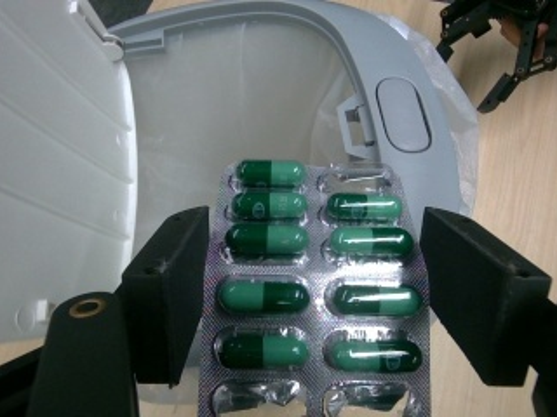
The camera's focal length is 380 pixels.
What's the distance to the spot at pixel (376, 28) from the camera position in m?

around 0.197 meters

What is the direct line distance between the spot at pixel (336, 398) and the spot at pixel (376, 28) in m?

around 0.184 meters

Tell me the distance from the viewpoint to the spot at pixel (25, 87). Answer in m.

around 0.147 meters

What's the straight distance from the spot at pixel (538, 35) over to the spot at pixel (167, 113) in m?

around 0.342 meters

